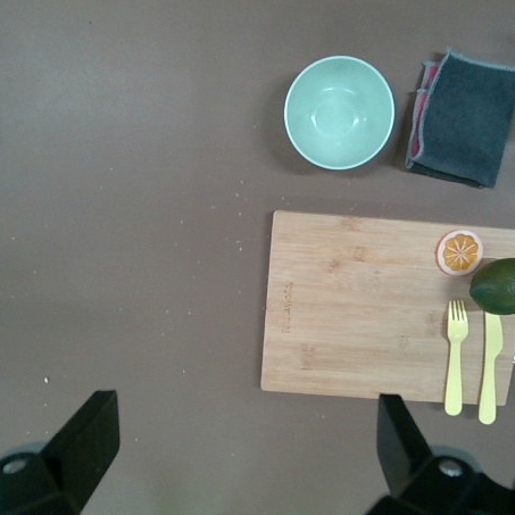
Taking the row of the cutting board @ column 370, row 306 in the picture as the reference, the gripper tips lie below it.
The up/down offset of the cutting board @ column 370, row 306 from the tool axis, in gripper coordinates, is 6.5cm down.
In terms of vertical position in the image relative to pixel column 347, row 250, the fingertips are further down.
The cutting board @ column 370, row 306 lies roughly 41.3cm from the fingertips.
